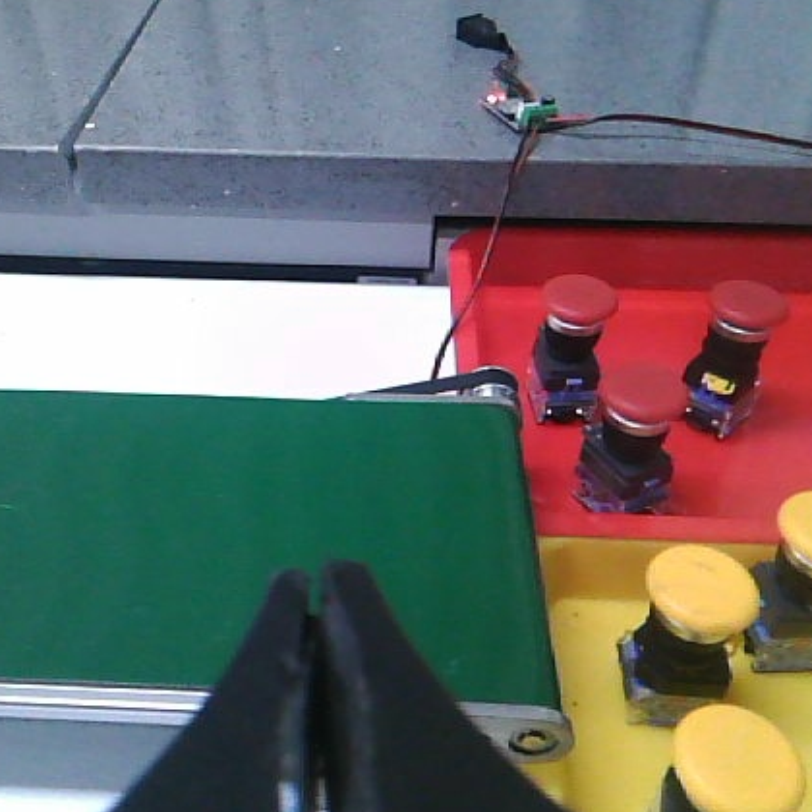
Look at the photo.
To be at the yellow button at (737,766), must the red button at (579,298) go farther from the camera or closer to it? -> closer
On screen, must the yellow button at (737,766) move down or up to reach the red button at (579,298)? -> up
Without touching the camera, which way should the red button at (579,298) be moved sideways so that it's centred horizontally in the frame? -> left
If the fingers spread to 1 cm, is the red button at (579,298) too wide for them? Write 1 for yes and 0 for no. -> 1
